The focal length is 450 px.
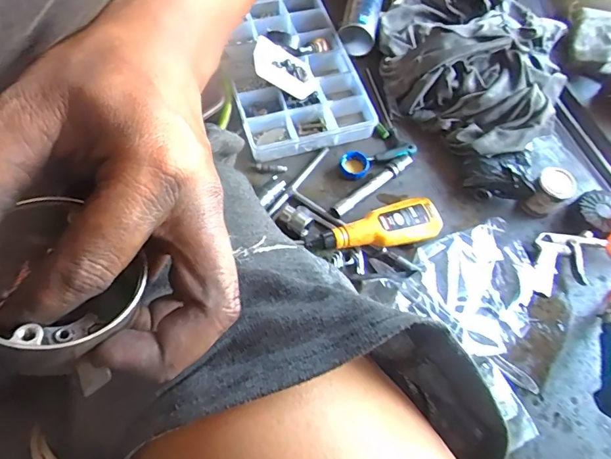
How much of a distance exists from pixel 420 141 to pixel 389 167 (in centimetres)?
8.0

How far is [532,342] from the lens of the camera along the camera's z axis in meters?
0.58

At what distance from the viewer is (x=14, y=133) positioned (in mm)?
145

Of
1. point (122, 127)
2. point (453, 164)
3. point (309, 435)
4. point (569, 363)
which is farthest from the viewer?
point (453, 164)

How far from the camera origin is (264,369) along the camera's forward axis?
20.0 cm

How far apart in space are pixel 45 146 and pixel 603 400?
1.891ft

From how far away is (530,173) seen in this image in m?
0.64

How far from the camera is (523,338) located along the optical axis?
1.908 feet

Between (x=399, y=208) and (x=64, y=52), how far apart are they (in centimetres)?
51.3

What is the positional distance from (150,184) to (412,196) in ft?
1.79

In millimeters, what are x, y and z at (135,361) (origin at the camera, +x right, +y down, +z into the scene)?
(-58, 45, 153)

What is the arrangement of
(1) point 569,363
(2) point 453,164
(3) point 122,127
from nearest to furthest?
(3) point 122,127
(1) point 569,363
(2) point 453,164

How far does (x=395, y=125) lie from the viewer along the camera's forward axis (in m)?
0.71

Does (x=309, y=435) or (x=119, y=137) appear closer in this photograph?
(x=119, y=137)

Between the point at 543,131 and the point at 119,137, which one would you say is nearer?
the point at 119,137

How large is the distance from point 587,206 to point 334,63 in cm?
45.2

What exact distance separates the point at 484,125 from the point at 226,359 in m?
0.59

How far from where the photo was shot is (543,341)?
589mm

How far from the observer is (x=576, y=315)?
1.992 ft

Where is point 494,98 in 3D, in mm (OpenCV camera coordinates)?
(278, -193, 658)

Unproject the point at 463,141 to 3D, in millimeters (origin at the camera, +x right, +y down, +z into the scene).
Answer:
(234, -130, 664)

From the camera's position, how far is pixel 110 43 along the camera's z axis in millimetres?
164

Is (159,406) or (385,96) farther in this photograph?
(385,96)
